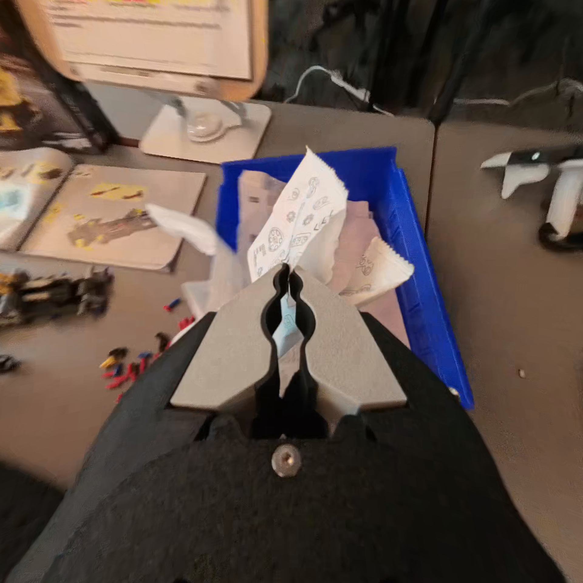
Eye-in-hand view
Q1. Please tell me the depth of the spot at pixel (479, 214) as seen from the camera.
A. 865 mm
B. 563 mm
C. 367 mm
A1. C.

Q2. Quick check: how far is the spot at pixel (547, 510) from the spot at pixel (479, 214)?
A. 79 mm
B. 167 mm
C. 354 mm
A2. C.

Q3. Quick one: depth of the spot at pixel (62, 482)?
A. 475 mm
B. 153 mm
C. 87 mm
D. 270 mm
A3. D.

